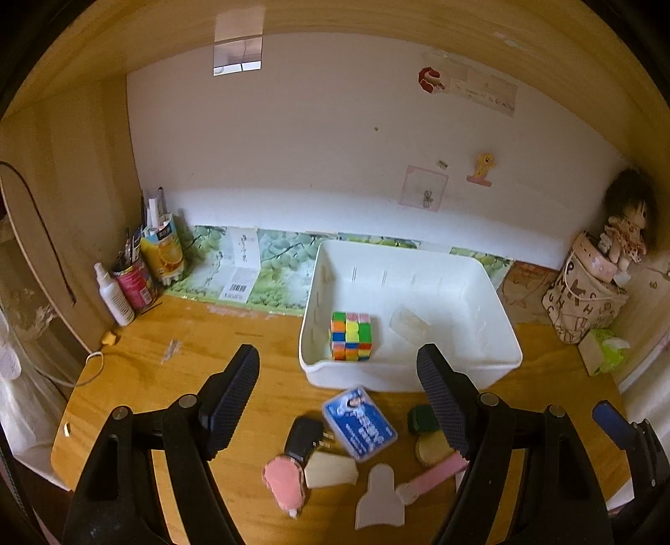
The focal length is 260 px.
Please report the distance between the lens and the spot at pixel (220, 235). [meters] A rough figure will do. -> Approx. 0.47 m
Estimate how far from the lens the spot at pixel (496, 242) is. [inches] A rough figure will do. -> Approx. 17 in
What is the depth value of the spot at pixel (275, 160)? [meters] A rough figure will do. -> Approx. 0.37 m
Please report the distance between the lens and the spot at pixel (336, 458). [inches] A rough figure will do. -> Approx. 9 in
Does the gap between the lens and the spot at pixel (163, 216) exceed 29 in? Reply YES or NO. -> NO
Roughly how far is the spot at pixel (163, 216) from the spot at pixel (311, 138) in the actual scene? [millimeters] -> Approx. 306 mm
